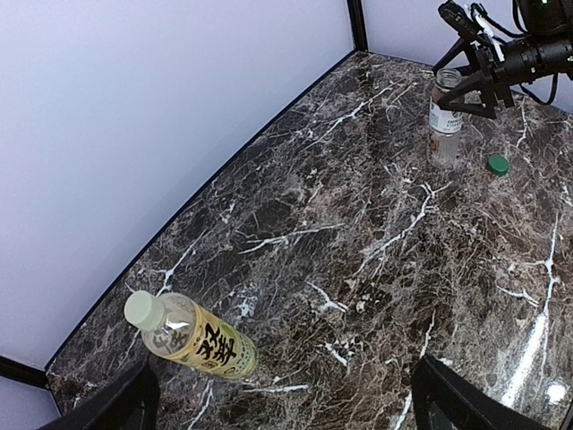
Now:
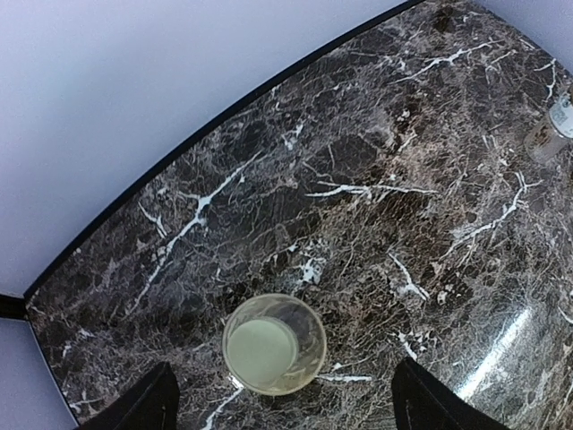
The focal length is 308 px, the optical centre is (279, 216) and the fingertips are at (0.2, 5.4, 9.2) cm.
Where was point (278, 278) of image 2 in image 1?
[223, 317]
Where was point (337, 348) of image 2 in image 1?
[274, 364]
